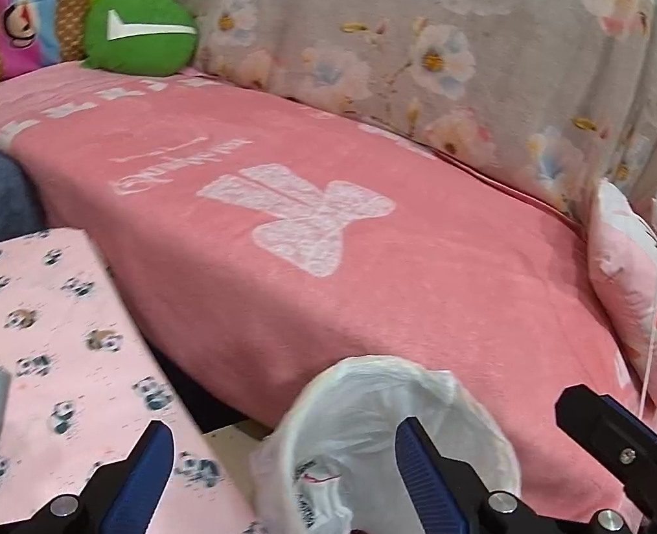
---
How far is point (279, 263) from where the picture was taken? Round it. 43 cm
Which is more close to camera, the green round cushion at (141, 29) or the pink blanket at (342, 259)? The pink blanket
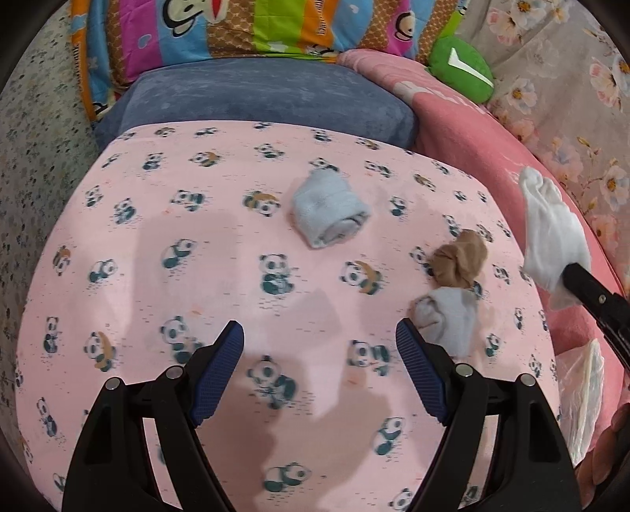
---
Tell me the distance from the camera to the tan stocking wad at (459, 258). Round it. 20 cm
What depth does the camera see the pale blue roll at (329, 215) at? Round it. 19 cm
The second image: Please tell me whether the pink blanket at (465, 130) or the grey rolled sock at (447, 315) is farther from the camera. The pink blanket
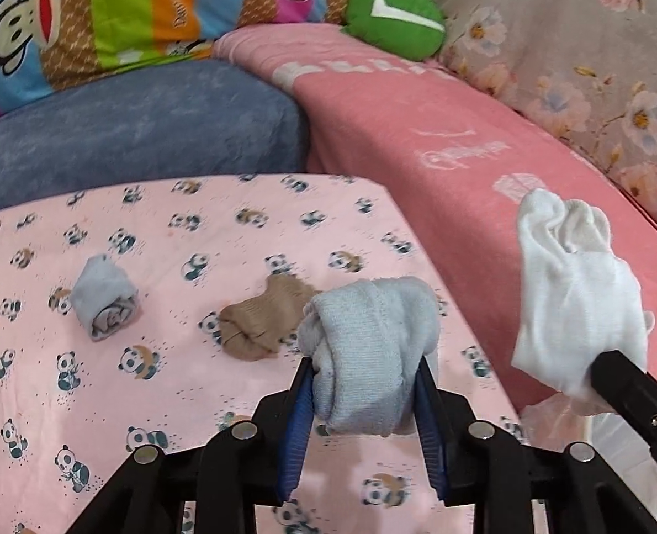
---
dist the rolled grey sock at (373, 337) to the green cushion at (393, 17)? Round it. 115 cm
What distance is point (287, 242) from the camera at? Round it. 36 cm
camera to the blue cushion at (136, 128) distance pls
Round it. 48 cm
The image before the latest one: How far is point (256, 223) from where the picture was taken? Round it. 21 cm
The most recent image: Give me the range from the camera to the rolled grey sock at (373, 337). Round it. 10 cm
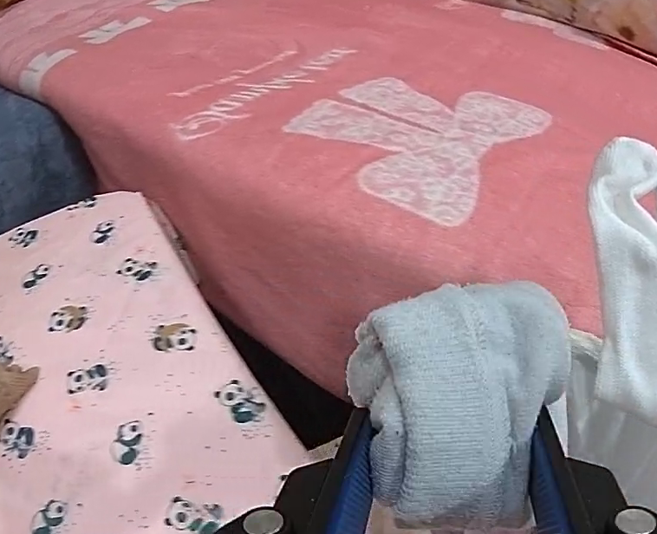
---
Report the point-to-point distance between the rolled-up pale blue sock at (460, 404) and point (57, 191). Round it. 78 cm
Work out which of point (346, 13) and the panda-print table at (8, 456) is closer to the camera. The panda-print table at (8, 456)
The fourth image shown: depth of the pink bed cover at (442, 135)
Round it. 53 cm
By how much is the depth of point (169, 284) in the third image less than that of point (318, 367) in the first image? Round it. 13 cm
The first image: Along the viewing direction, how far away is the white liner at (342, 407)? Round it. 39 cm
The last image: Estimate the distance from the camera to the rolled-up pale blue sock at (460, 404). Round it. 10 cm
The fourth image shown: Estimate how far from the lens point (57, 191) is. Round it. 73 cm
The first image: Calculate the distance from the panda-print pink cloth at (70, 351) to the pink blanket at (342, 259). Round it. 32 cm
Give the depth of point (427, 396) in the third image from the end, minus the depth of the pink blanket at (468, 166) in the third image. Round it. -41 cm
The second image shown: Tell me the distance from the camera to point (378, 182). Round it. 28 cm
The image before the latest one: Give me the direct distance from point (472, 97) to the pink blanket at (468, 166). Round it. 48 cm
